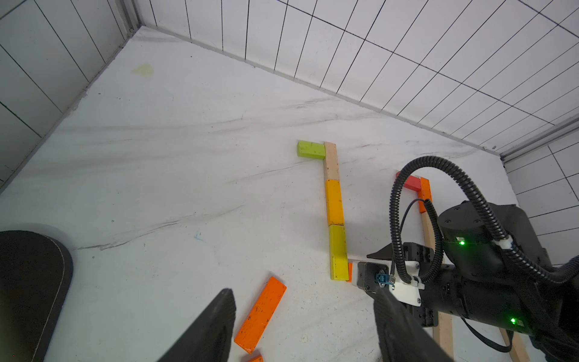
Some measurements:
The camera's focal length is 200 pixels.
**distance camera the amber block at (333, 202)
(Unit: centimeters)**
Roughly 39.9 cm.

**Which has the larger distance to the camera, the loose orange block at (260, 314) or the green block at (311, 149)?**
The green block is further away.

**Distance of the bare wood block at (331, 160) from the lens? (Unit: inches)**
It's 17.2 in away.

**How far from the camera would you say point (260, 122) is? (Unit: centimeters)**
I'd estimate 44.0 cm.

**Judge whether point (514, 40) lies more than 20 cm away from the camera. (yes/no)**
yes

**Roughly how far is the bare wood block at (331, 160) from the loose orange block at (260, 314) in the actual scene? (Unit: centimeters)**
It's about 29.2 cm.

